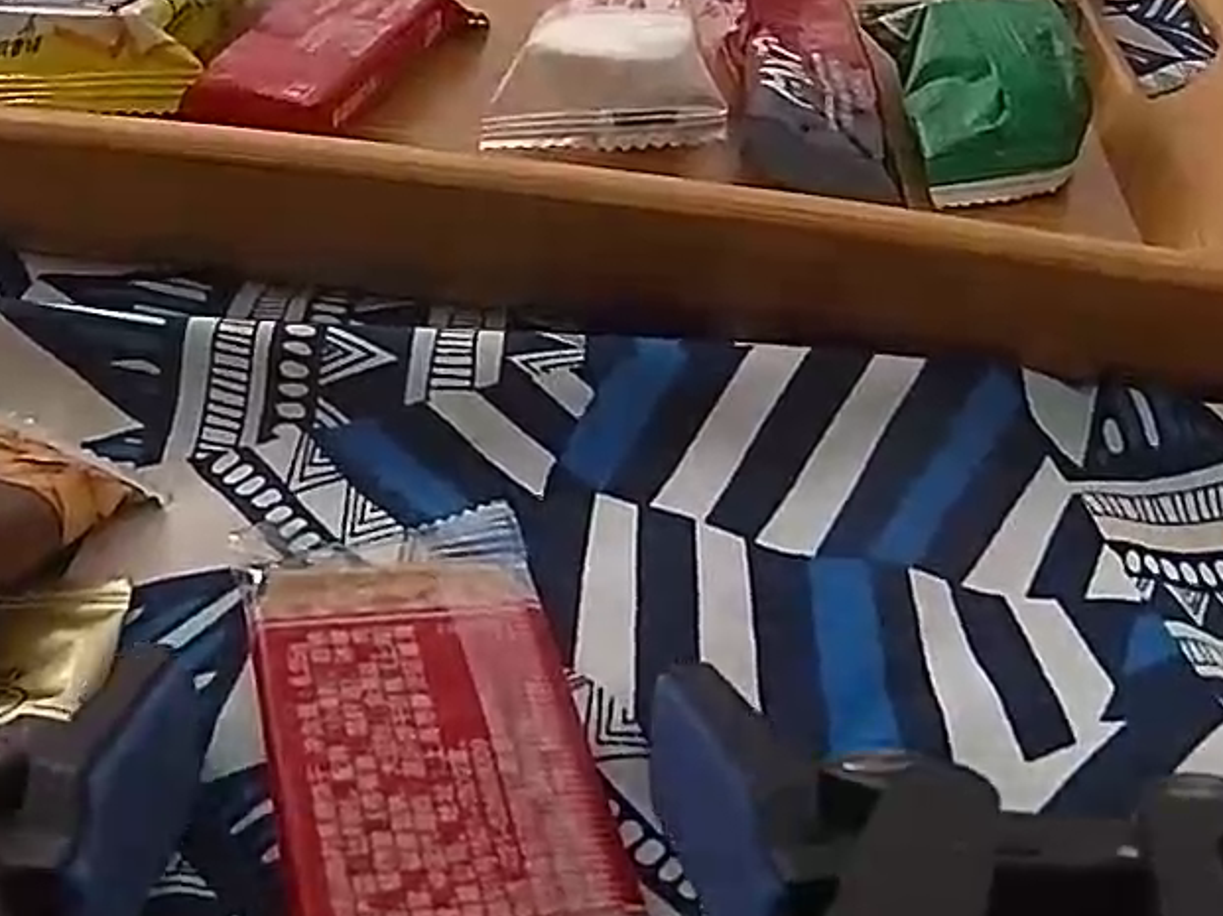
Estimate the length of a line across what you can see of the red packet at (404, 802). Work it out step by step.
Real size ≈ 3.2 cm
Endpoints: (278, 820), (600, 776)
Size in pixels = √((600 − 278)² + (820 − 776)²) = 325 px
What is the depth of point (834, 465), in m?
0.212
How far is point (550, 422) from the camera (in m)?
0.212
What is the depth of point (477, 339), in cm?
21.7
